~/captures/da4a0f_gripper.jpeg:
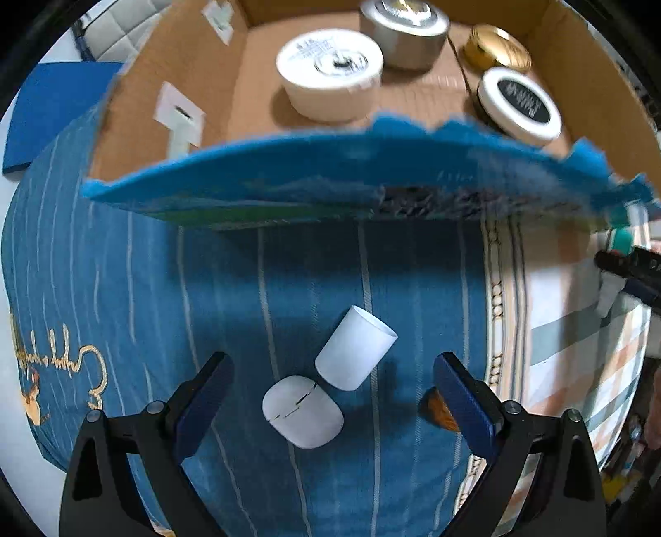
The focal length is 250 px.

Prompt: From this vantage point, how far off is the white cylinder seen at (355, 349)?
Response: 14.5 cm

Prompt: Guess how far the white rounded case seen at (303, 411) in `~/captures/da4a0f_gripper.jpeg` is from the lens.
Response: 15.6 cm

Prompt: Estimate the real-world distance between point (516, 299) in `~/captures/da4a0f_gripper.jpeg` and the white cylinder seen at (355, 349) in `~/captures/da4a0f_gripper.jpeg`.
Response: 13.1 cm

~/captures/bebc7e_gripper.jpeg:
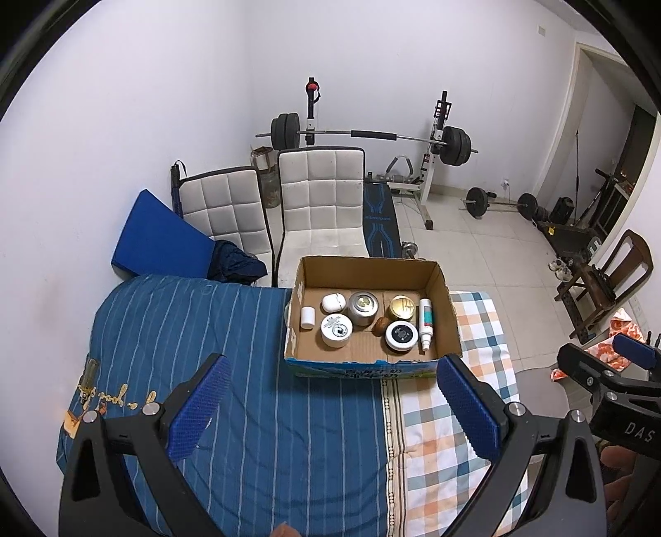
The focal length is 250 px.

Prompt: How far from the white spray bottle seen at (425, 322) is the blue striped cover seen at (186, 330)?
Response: 60.7 cm

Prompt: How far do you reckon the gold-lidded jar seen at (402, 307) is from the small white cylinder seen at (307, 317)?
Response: 23.2 cm

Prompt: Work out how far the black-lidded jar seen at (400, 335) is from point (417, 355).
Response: 6.5 cm

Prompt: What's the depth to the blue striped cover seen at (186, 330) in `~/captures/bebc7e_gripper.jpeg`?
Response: 58.9 cm

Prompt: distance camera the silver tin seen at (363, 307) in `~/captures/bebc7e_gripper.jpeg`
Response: 59.3 cm

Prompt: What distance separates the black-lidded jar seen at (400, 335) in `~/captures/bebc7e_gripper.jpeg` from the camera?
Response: 56.2 cm

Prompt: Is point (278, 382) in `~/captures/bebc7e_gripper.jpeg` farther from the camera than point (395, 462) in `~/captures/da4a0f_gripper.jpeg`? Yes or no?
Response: Yes

